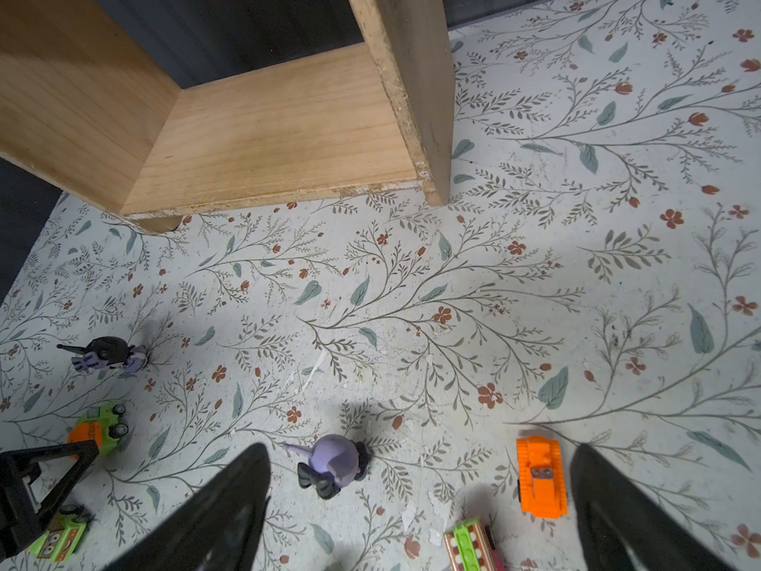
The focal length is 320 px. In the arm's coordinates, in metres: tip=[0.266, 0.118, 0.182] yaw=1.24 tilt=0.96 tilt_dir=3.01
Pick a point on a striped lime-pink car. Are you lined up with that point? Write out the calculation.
Striped lime-pink car: pixel (469, 544)
Going straight down, the gripper lands at: (480, 452)
Offset right in the image ≈ -0.007 m
Offset up in the image ≈ -0.047 m
Image right, in the arm's axes = (cos(yaw), sin(yaw)) = (cos(1.24), sin(1.24)) = (0.325, 0.946)
Image up, in the arm's axes = (-sin(yaw), cos(yaw)) = (-0.946, 0.325)
Move = offset right * image right + offset up * image up = -0.007 * (0.325, 0.946) + (-0.047) * (-0.946, 0.325) = (0.042, -0.022) m
New position = tip + move = (0.266, 0.118) + (0.042, -0.022) = (0.308, 0.096) m
Length of the move = sqrt(0.042^2 + (-0.022)^2) = 0.047 m
Lined up (within 0.02 m)? 0.047 >= 0.02, so no
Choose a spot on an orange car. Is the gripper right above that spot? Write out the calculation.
Orange car: pixel (541, 477)
Going straight down, the gripper lands at: (480, 452)
Offset right in the image ≈ 0.041 m
Offset up in the image ≈ -0.014 m
Image right, in the arm's axes = (cos(yaw), sin(yaw)) = (cos(1.24), sin(1.24)) = (0.325, 0.946)
Image up, in the arm's axes = (-sin(yaw), cos(yaw)) = (-0.946, 0.325)
Move = offset right * image right + offset up * image up = 0.041 * (0.325, 0.946) + (-0.014) * (-0.946, 0.325) = (0.027, 0.034) m
New position = tip + move = (0.266, 0.118) + (0.027, 0.034) = (0.293, 0.152) m
Length of the move = sqrt(0.027^2 + 0.034^2) = 0.043 m
Lined up (within 0.02 m)? 0.043 >= 0.02, so no
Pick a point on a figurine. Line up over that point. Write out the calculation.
Figurine: pixel (331, 464)
Going straight down, the gripper lands at: (480, 452)
Offset right in the image ≈ -0.095 m
Offset up in the image ≈ -0.005 m
Image right, in the arm's axes = (cos(yaw), sin(yaw)) = (cos(1.24), sin(1.24)) = (0.325, 0.946)
Image up, in the arm's axes = (-sin(yaw), cos(yaw)) = (-0.946, 0.325)
Move = offset right * image right + offset up * image up = -0.095 * (0.325, 0.946) + (-0.005) * (-0.946, 0.325) = (-0.026, -0.091) m
New position = tip + move = (0.266, 0.118) + (-0.026, -0.091) = (0.240, 0.027) m
Length of the move = sqrt((-0.026)^2 + (-0.091)^2) = 0.095 m
Lined up before the move (within 0.02 m)? 0.095 >= 0.02, so no
